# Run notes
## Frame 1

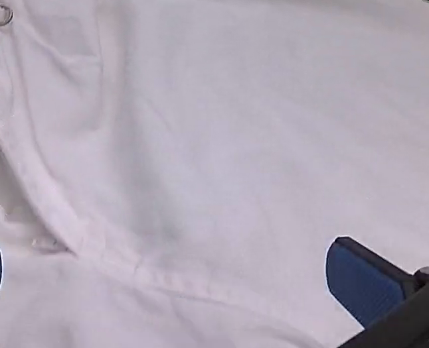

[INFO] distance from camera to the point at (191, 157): 0.241 metres.
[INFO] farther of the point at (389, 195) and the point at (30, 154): The point at (389, 195).
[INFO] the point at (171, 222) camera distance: 0.216 metres.
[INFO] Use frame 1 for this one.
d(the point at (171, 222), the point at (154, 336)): 0.057 metres.
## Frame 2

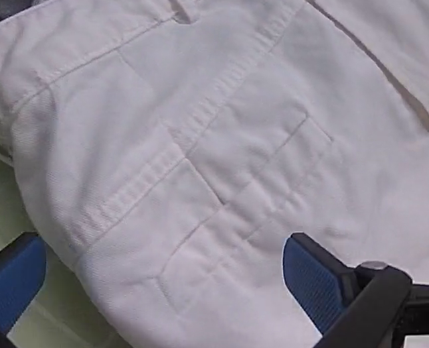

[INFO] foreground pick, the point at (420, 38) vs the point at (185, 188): The point at (185, 188).
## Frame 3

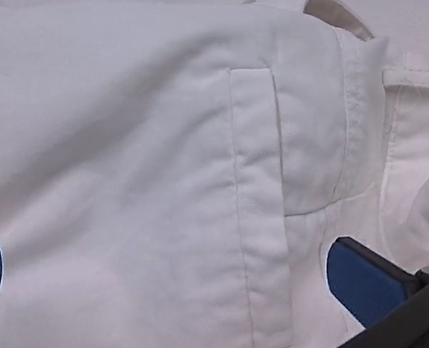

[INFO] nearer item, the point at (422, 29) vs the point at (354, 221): The point at (354, 221).
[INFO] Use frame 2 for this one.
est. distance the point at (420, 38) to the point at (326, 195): 0.131 metres.
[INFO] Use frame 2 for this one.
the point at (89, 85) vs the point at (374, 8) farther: The point at (374, 8).
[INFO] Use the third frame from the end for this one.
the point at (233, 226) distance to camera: 0.220 metres.
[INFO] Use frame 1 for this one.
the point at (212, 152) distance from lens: 0.244 metres.
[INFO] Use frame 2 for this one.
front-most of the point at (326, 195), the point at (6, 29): The point at (6, 29).
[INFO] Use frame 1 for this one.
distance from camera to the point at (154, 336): 0.173 metres.
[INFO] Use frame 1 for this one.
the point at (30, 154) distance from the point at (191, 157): 0.077 metres.
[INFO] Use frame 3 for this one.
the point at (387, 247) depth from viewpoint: 0.186 metres.
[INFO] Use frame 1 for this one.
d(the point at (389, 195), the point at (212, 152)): 0.094 metres.
